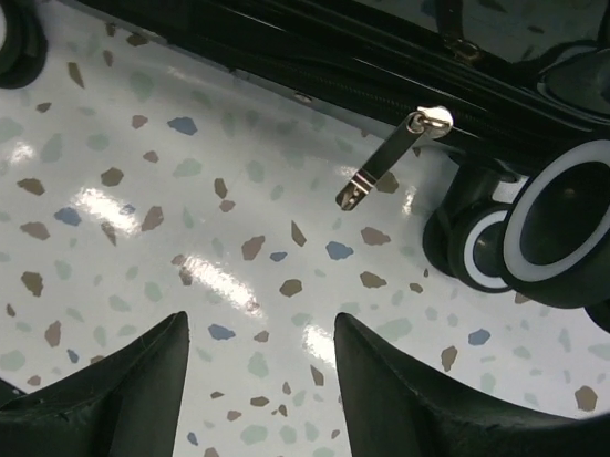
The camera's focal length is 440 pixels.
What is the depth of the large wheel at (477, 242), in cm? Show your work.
Physical size ~ 5.4 cm
Edge pixels: (477, 204), (479, 290)
Size in pixels = sqrt((479 - 477)**2 + (290 - 204)**2) = 86 px
Depth = focal length * physical size / size in pixels = 440 * 5.4 / 86 = 27.6 cm
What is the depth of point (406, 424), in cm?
7.6
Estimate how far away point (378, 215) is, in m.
0.298
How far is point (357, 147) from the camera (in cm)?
29.0
